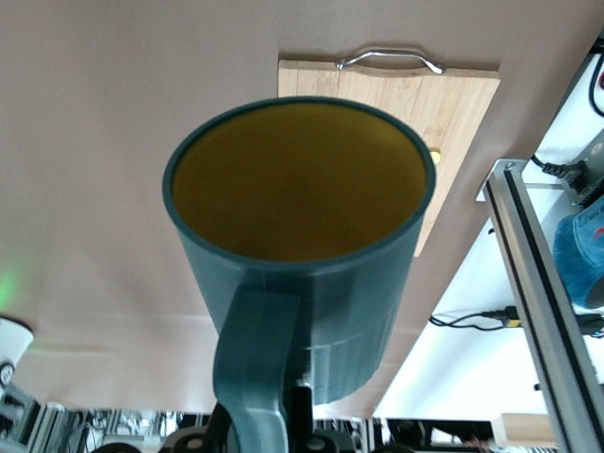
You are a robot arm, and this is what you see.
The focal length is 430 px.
The real-world width of the cup at (297, 196) is close to 2.9 in.
In real life, the cup at (297, 196) is about 4.8 in long.
The cup at (297, 196) is at a depth of 7.7 in.
From the viewpoint of this photo, the small handle at (345, 63) is 17.9 in away.
